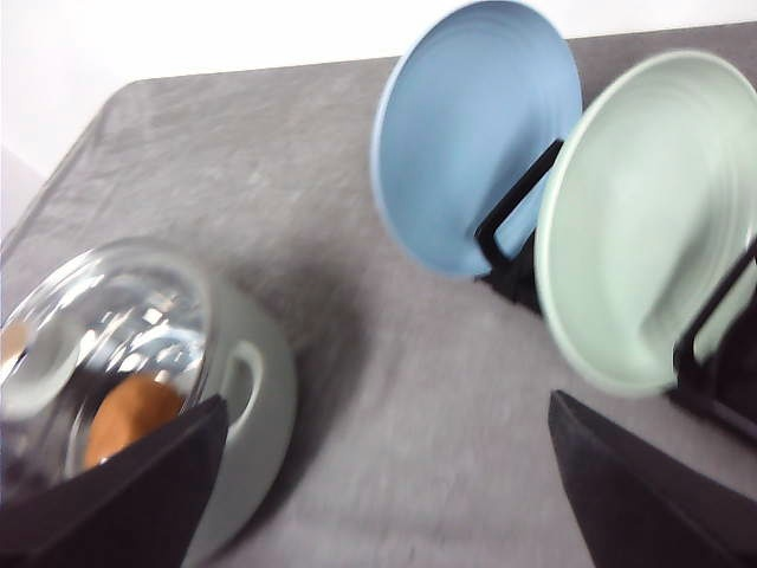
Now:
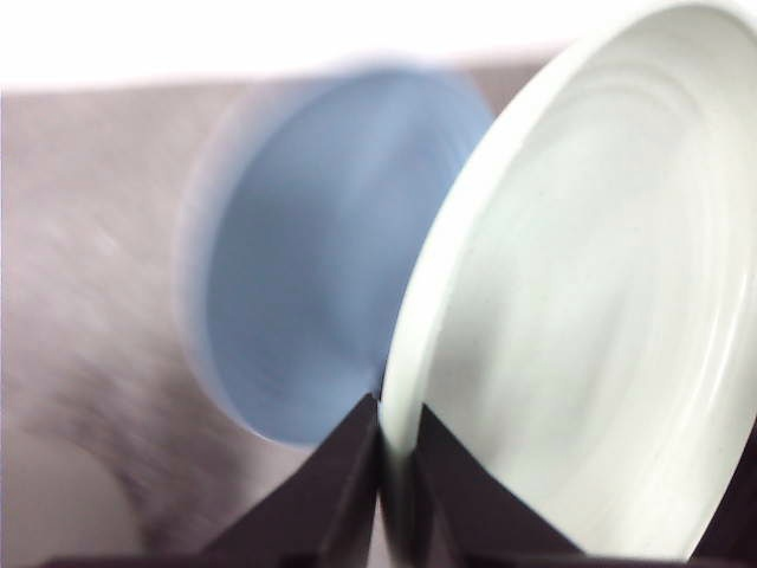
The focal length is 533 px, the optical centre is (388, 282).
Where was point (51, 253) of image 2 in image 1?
[206, 187]
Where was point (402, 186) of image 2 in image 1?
[500, 96]
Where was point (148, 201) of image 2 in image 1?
[283, 148]
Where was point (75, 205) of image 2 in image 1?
[224, 153]
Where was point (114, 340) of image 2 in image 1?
[260, 242]
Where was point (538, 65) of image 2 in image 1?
[600, 38]
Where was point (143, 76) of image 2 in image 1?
[277, 60]
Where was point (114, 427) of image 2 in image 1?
[262, 299]
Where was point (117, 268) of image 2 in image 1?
[260, 194]
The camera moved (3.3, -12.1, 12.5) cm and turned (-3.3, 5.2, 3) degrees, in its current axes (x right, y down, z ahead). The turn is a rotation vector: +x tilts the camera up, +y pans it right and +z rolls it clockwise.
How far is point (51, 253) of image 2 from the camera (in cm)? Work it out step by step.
Same point in image 1: (206, 187)
Lens distortion: small
With the camera's turn undone = (206, 187) rotated by (3.3, -5.2, -3) degrees = (142, 162)
Disparity in x = 142 − 51 = 91 px
Pixels from centre = 142 − 388 = -246 px
Depth = (focal length × move right − pixels from centre × move ahead) / disparity = (533 × 3.3 − (-246) × 12.5) / 91 = (1758.9 − (-3075)) / 91 = 4833.9 / 91 = 53.1 cm
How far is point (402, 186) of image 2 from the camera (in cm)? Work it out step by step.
Same point in image 1: (500, 96)
Lens distortion: small
With the camera's turn undone = (500, 96) rotated by (3.3, -5.2, -3) degrees = (442, 59)
Disparity in y = 59 − 186 = -127 px
Pixels from centre = 59 − 282 = -223 px
Depth = (focal length × move down − pixels from centre × move ahead) / disparity = (533 × (-12.1) − (-223) × 12.5) / (-127) = (-6449.3 − (-2787.5)) / (-127) = -3661.8 / (-127) = 28.8 cm
